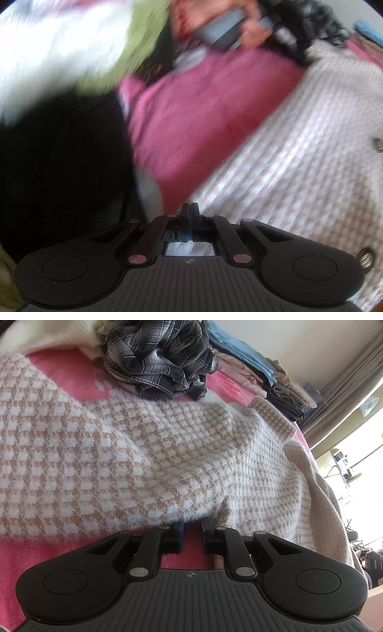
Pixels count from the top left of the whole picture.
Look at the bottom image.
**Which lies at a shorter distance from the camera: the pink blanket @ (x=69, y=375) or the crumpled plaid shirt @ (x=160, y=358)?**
the pink blanket

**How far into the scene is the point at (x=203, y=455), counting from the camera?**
18.3 centimetres

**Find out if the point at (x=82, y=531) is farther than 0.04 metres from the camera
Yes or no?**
yes

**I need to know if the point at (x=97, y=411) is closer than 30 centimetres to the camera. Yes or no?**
yes

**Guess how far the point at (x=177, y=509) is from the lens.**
12.9 centimetres

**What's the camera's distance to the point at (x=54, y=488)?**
9.3 centimetres

